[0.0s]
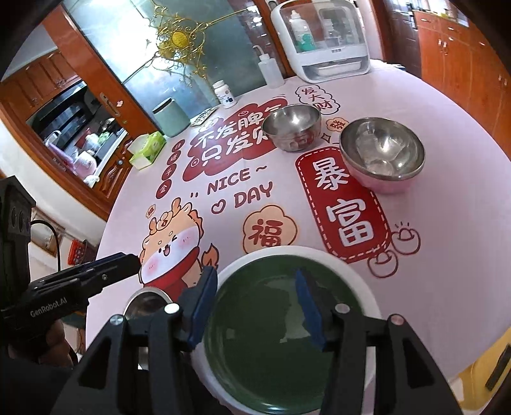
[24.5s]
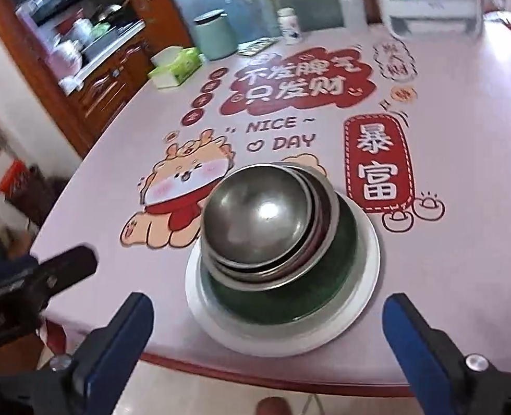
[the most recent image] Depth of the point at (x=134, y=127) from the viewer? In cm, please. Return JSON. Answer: {"result_cm": 75}
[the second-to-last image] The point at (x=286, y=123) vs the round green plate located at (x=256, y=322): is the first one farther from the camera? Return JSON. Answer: {"result": true}
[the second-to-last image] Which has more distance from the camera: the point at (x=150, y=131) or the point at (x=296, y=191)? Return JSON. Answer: {"result": "point at (x=150, y=131)"}
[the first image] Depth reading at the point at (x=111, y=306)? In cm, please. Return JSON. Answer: {"result_cm": 33}
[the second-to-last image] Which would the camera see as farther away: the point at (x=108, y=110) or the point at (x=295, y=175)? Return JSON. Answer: {"result": "point at (x=108, y=110)"}
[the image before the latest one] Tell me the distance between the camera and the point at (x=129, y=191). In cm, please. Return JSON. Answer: {"result_cm": 57}
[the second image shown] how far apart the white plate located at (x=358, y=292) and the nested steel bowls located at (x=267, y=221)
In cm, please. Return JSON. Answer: {"result_cm": 12}
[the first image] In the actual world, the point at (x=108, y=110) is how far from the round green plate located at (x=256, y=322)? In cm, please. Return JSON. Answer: {"result_cm": 101}
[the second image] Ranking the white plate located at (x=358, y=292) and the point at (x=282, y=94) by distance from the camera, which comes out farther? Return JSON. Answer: {"result": "point at (x=282, y=94)"}
